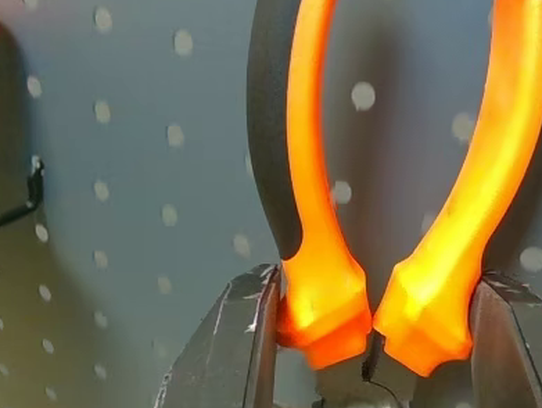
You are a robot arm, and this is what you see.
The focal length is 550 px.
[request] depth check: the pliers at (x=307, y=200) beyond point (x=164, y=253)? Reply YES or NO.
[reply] NO
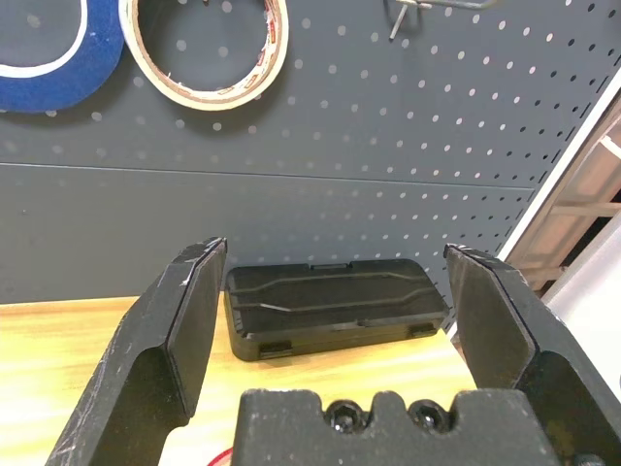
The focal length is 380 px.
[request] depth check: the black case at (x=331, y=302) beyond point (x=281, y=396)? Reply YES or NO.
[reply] YES
